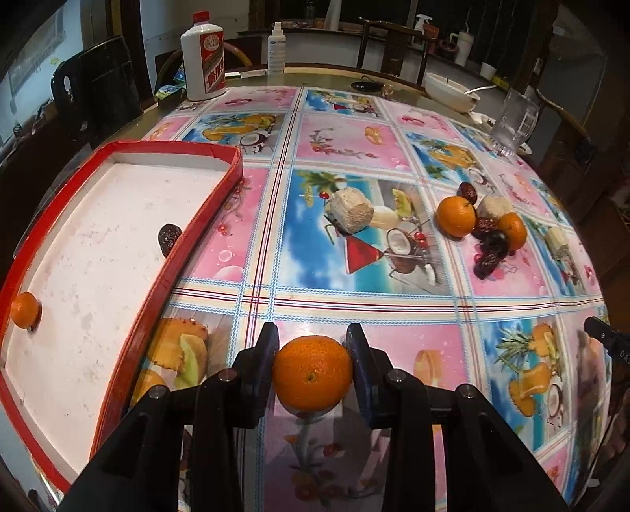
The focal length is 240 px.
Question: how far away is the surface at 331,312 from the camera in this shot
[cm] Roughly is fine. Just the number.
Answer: 14

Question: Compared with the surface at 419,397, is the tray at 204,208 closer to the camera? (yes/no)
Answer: No.

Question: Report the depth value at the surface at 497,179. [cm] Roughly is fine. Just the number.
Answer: 27

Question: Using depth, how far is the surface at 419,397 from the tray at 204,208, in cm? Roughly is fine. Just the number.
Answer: 15

